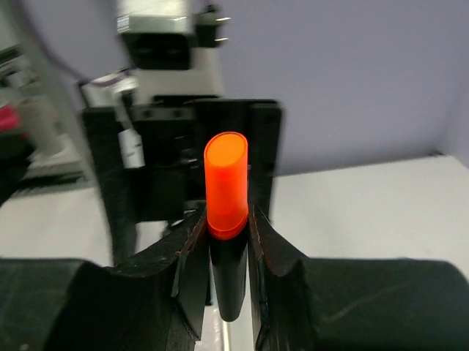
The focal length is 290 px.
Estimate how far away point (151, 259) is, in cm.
7.6
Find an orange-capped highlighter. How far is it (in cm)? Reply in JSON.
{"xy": [225, 155], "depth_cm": 10.1}
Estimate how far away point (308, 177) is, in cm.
81.2
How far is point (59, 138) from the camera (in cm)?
99.6
